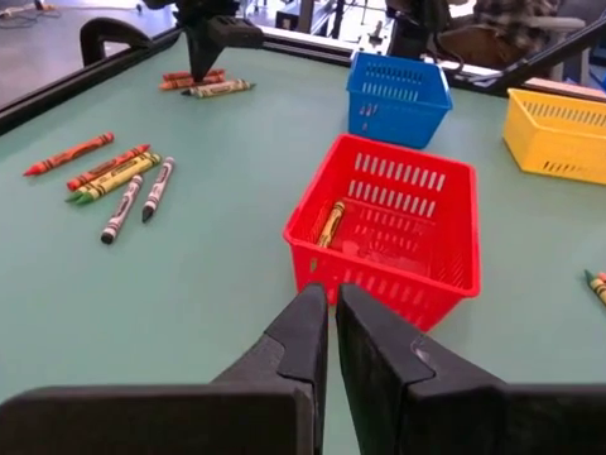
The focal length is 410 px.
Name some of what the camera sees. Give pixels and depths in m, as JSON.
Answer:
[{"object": "red tray", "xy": [392, 273], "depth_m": 0.232}]

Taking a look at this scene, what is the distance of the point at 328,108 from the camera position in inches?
21.44

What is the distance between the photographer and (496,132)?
1.804ft

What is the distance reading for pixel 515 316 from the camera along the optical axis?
0.292 metres

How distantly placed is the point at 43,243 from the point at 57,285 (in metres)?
0.047

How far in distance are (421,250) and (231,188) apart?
0.576 feet

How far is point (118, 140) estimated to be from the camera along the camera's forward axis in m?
0.417

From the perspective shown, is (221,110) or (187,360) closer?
(187,360)

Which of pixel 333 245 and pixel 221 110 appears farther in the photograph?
pixel 221 110

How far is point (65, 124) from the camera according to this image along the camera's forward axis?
430mm

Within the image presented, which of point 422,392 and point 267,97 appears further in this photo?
point 267,97

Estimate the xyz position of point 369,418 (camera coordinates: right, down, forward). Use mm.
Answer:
(12, 35, 75)

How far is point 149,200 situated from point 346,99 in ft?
1.120

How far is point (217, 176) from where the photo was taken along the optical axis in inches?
15.36

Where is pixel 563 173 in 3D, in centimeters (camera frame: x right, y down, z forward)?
(29.1, -6.0, 46.0)

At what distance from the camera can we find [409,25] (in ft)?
1.972

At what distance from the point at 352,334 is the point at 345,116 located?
18.67 inches

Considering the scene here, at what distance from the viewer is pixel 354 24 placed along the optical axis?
2.724 m
